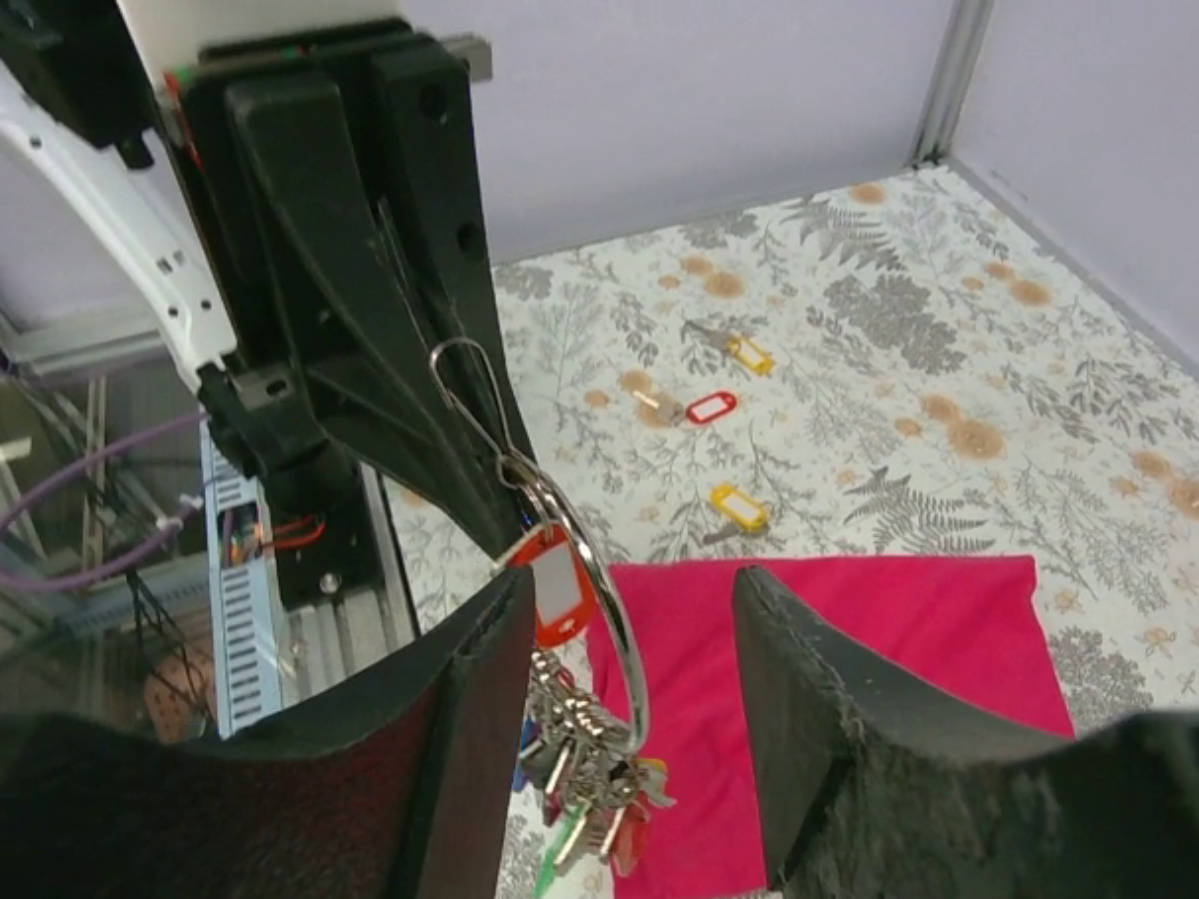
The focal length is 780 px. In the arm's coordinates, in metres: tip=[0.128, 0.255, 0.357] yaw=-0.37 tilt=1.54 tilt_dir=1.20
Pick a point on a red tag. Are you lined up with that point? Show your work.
Red tag: at (563, 587)
Spot straight below the gripper: (641, 760)
Gap right in the image ≈ -0.021 m
Gap up in the image ≈ 0.030 m
Image right, in the arm's axes = (cos(yaw), sin(yaw)) = (cos(-0.37), sin(-0.37)) = (0.932, -0.362)
Image up, in the arm's axes = (-sin(yaw), cos(yaw)) = (0.362, 0.932)
Move = gap right * image right + gap up * image up = -0.021 * (0.932, -0.362) + 0.030 * (0.362, 0.932) = (-0.009, 0.036) m
New position = tip + move = (0.128, 0.255) + (-0.009, 0.036) = (0.119, 0.291) m
Distance to move = sqrt((-0.009)^2 + 0.036^2) = 0.037 m
Lined up (within 0.02 m)? 0.037 >= 0.02, so no
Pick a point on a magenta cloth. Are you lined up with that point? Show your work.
Magenta cloth: at (955, 621)
Spot straight below the gripper: (641, 760)
Gap right in the image ≈ 0.206 m
Gap up in the image ≈ 0.169 m
Image right, in the arm's axes = (cos(yaw), sin(yaw)) = (cos(-0.37), sin(-0.37)) = (0.932, -0.362)
Image up, in the arm's axes = (-sin(yaw), cos(yaw)) = (0.362, 0.932)
Move = gap right * image right + gap up * image up = 0.206 * (0.932, -0.362) + 0.169 * (0.362, 0.932) = (0.253, 0.083) m
New position = tip + move = (0.128, 0.255) + (0.253, 0.083) = (0.381, 0.338) m
Distance to move = sqrt(0.253^2 + 0.083^2) = 0.266 m
Lined up (within 0.02 m)? 0.266 >= 0.02, so no
